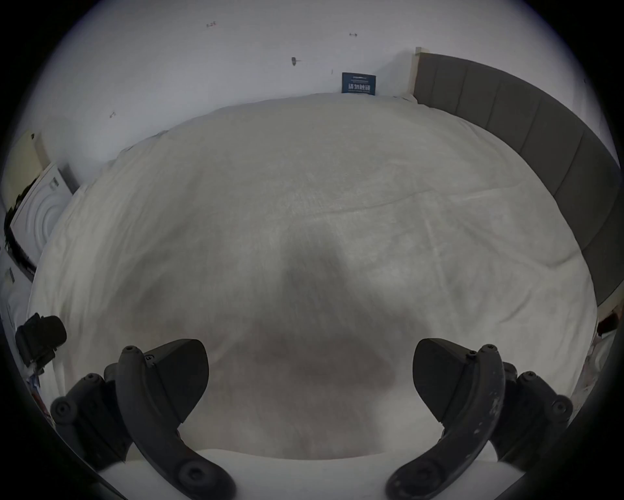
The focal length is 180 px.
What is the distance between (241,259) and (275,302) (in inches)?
1.77

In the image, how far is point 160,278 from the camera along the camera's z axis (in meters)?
0.124

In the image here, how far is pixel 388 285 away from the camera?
0.394ft

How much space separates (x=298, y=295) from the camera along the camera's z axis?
0.388 ft

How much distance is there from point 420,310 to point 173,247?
212 millimetres

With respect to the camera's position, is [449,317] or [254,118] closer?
[449,317]

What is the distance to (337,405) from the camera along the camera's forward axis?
0.080m

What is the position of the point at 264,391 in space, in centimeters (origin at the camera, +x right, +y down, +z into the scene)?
(-2.7, 8.1, 8.4)

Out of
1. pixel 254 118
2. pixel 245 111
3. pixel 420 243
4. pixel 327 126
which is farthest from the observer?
pixel 245 111

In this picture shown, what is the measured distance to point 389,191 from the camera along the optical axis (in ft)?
0.573

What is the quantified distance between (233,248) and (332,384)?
121mm

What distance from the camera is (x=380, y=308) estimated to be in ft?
0.367

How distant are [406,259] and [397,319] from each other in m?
0.047

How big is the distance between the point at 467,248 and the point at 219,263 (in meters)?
0.218

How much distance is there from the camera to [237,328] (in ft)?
0.347

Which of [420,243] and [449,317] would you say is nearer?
[449,317]

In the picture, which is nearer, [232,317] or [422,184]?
[232,317]

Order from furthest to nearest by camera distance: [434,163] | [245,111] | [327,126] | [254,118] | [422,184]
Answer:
[245,111]
[254,118]
[327,126]
[434,163]
[422,184]

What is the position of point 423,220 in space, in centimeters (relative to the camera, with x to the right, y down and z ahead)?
(10.5, -2.8, 15.2)

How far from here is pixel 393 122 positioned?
1.051 ft

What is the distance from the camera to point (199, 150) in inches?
10.69

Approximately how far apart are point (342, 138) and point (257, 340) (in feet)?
0.950

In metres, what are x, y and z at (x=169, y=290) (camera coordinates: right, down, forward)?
(-0.116, 0.032, 0.119)
